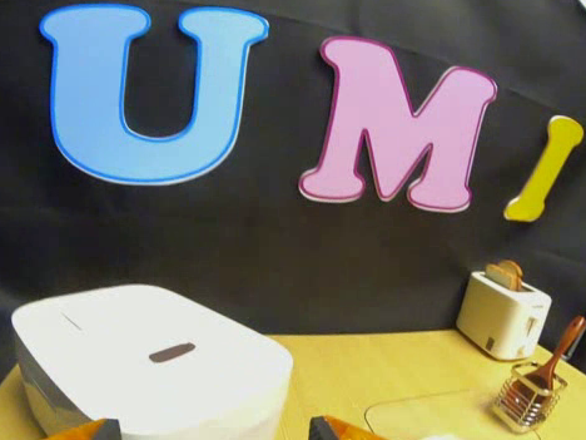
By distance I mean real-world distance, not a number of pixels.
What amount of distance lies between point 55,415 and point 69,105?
1.518 ft

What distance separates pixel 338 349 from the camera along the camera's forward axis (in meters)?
0.770

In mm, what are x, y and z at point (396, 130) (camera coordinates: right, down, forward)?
(175, -167, 641)

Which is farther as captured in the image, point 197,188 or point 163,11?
point 197,188

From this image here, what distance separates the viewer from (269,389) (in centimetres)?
32.1

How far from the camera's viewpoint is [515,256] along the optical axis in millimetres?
841

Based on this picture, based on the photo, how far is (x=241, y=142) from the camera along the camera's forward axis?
23.13 inches

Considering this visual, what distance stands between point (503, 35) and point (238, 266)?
0.720m

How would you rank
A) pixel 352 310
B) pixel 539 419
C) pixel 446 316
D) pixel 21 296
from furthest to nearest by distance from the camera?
1. pixel 446 316
2. pixel 352 310
3. pixel 21 296
4. pixel 539 419

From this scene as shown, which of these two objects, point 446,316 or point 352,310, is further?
point 446,316

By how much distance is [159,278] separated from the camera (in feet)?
2.136

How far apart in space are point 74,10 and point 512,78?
76.7 centimetres

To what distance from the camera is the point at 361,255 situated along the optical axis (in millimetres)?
737

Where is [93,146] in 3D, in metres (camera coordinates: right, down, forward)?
(-0.286, -0.128, 0.525)

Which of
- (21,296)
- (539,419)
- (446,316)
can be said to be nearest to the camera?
(539,419)

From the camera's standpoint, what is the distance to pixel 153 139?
54.8 cm

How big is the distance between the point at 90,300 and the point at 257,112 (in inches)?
15.04

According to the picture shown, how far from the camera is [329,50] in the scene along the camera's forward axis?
56.2 centimetres

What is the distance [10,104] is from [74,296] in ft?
1.111

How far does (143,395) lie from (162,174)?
0.389 m

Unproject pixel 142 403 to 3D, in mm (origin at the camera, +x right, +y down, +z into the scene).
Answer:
(-110, 159, 261)

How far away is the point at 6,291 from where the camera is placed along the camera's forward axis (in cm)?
57.7

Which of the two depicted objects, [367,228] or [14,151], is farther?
[367,228]
